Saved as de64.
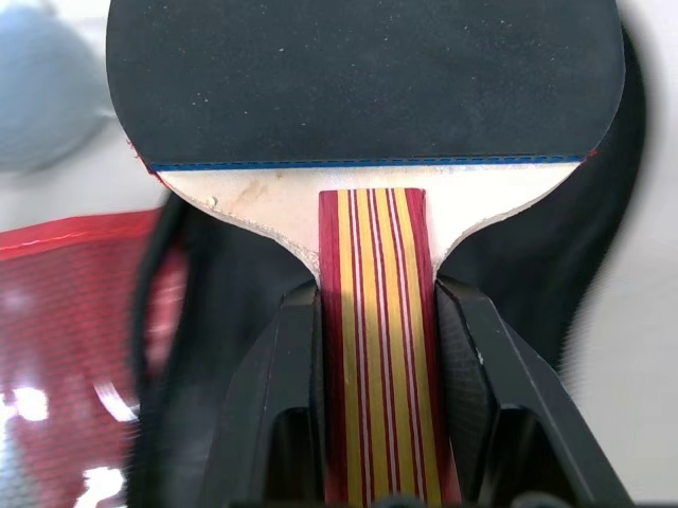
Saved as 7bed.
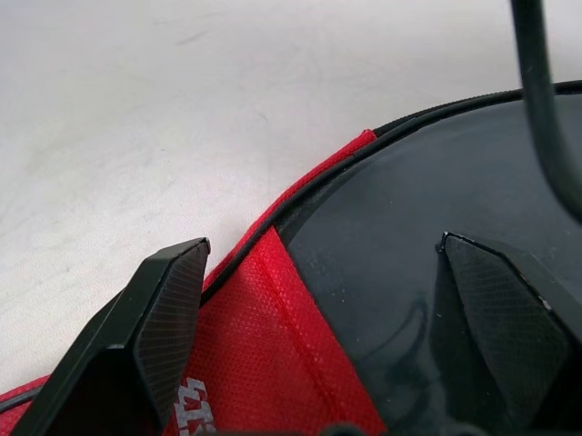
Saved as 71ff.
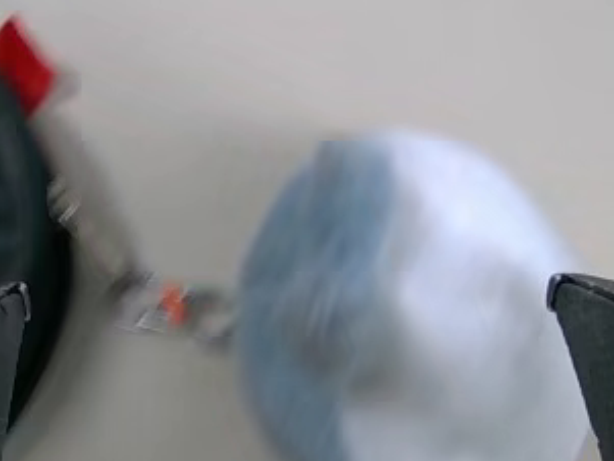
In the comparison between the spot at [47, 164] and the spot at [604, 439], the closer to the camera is the spot at [604, 439].
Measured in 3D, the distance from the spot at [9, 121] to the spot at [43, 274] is 44 mm.
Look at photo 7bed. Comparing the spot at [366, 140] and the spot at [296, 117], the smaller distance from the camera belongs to the spot at [366, 140].
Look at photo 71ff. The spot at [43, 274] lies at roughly 174 mm from the camera.
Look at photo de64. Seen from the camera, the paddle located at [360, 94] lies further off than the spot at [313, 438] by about 44 mm.
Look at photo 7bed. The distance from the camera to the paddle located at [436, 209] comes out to 113 mm.
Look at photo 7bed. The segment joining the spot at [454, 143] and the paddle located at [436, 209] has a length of 28 mm.
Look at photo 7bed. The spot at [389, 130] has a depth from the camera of 138 mm.
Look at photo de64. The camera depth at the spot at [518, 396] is 61 mm.
